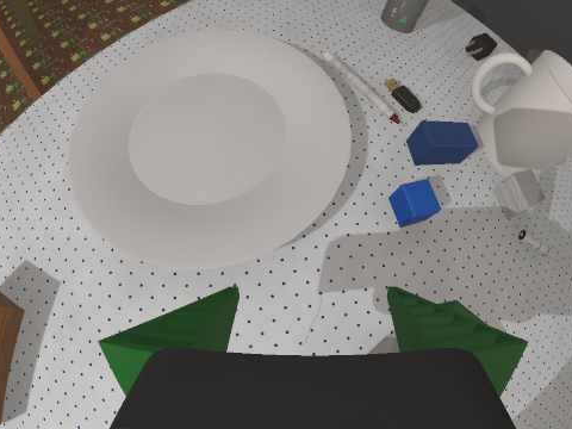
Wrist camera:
Give me the direct distance from the battery @ (x=536, y=243) to the point at (x=551, y=308). I need it in centimetres. Return JSON.
=> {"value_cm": 6.3}
Give me the direct distance from the point at (x=190, y=88) to the USB stick @ (x=403, y=95). I need it in centimetres. Return JSON.
=> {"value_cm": 18.0}
Give me the direct distance from the block @ (x=441, y=142) to the plate @ (x=209, y=149). I need it in centimetres. Return JSON.
=> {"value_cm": 16.7}
Give me the direct distance from the cube @ (x=414, y=203) to the point at (x=8, y=304). I need it in centimetres. Return JSON.
=> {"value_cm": 28.2}
Give me the direct distance from the point at (x=445, y=162) to the pen @ (x=361, y=87). I need it in centimetres. Return JSON.
=> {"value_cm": 9.5}
Give me the direct distance from the point at (x=309, y=324) to the point at (x=43, y=188). I need it in centimetres. Return JSON.
=> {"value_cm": 21.8}
Compare the depth of the pen @ (x=361, y=87) and the block @ (x=441, y=142). Which is farther? Return JSON.
=> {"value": "pen"}
